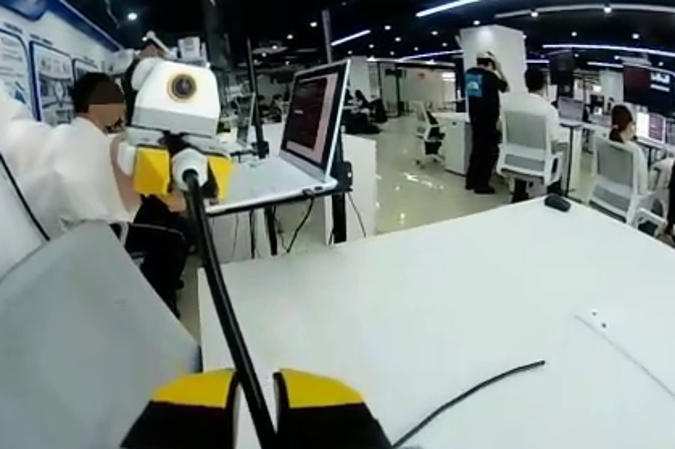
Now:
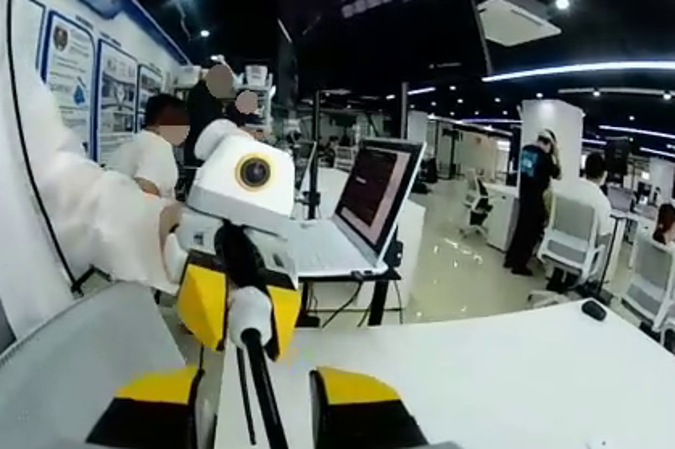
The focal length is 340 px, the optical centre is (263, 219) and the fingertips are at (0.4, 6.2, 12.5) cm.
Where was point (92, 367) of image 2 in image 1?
[67, 300]
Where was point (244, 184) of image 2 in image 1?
[175, 97]
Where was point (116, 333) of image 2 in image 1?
[86, 269]
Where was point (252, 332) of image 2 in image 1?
[190, 172]
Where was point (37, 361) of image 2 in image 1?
[14, 296]
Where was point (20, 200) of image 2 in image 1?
out of view
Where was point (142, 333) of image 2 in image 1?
[110, 269]
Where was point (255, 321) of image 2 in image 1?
[192, 164]
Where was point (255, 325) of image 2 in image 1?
[193, 167]
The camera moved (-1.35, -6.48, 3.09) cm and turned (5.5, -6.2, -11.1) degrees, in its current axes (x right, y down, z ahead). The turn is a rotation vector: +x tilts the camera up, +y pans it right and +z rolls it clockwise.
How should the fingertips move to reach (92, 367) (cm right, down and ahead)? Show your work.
Match in image 1: (67, 300)
Lens distortion: too large to triangulate
Depth by eye ≈ 25.8 cm
Right of the camera ≈ -15.4 cm
Down from the camera ≈ 13.4 cm
From the fingertips = (right, down, depth) - fingertips = (-15.4, 13.4, 25.8) - (0.4, 6.2, 12.5) = (-15.8, 7.2, 13.3) cm
Between the fingers? no
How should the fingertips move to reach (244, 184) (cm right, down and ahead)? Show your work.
Match in image 1: (175, 97)
Lens distortion: too large to triangulate
Depth by eye ≈ 25.1 cm
Right of the camera = (x - centre x) × depth / focal length = (244 - 263) × 25.1 / 340 = -1.4 cm
Down from the camera = (y - centre y) × depth / focal length = (184 - 219) × 25.1 / 340 = -2.6 cm
From the fingertips = (right, down, depth) - fingertips = (-1.4, -2.6, 25.1) - (0.4, 6.2, 12.5) = (-1.8, -8.8, 12.6) cm
Between the fingers? no
